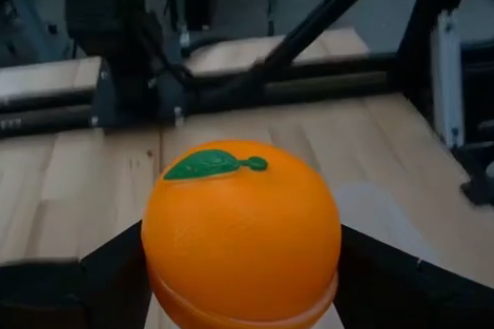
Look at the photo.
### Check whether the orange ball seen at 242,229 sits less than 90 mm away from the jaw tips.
yes

